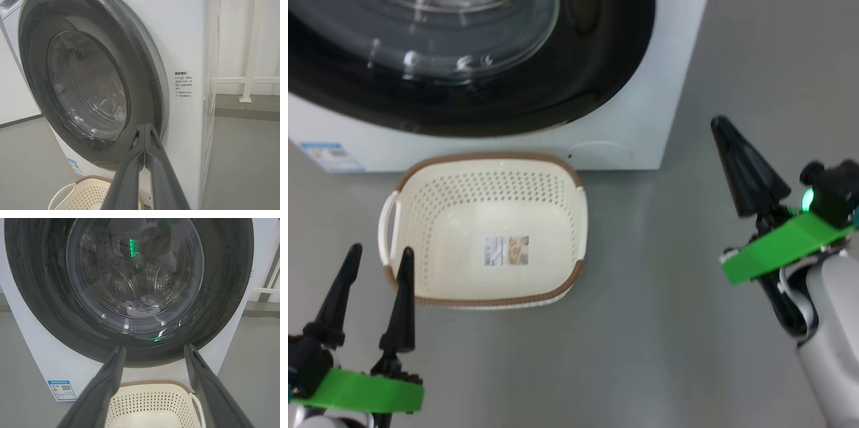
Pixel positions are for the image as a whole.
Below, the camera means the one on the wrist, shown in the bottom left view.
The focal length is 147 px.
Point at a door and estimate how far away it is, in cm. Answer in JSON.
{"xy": [36, 293], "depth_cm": 28.0}
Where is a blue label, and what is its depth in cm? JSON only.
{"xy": [61, 390], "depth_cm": 47.4}
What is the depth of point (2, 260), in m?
0.265
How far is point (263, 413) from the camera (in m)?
0.528
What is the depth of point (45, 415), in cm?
47.6
